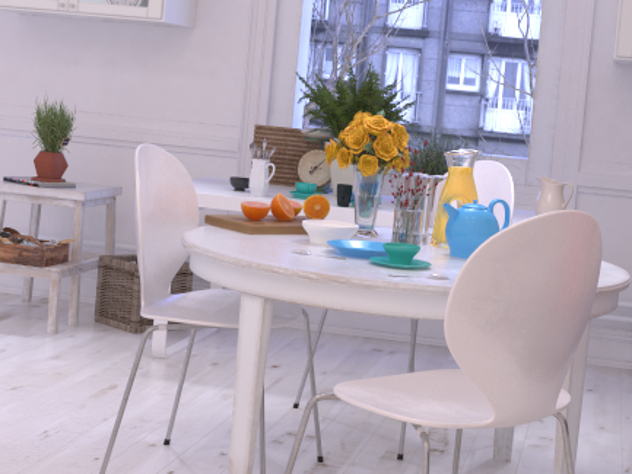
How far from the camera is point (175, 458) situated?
355 cm

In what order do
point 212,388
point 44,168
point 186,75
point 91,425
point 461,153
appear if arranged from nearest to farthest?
1. point 461,153
2. point 91,425
3. point 212,388
4. point 44,168
5. point 186,75

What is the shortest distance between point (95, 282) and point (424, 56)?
3671 mm

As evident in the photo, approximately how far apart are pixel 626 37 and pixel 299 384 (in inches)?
70.2

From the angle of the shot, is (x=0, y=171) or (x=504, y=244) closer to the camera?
(x=504, y=244)

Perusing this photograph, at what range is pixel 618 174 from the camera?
524 cm

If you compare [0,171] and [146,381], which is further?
[0,171]

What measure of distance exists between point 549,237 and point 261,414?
1.01 m

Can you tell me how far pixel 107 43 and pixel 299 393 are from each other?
7.23 feet

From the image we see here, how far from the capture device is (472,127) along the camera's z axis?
8.69 m

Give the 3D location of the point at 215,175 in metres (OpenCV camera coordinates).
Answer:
(-0.43, -0.27, 5.64)

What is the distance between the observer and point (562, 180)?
5293 millimetres

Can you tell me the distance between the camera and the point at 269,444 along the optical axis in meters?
3.76

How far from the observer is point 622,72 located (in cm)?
520

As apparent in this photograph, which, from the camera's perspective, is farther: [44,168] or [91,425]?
[44,168]

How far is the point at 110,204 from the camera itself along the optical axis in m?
5.51

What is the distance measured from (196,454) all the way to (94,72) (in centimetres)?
258

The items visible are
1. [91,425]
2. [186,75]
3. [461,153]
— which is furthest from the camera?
[186,75]

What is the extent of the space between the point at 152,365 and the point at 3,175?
1.64 meters

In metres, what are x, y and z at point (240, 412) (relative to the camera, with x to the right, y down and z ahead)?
(-0.17, 0.39, 2.97)

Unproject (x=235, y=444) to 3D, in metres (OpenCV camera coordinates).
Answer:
(-0.18, 0.47, 2.98)

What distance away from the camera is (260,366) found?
294 cm

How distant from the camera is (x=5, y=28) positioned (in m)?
5.80
